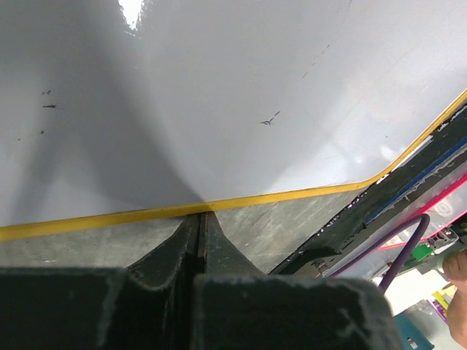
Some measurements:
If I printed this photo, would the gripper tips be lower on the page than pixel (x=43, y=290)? no
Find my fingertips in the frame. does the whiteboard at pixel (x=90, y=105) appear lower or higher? higher
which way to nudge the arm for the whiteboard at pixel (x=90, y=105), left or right left
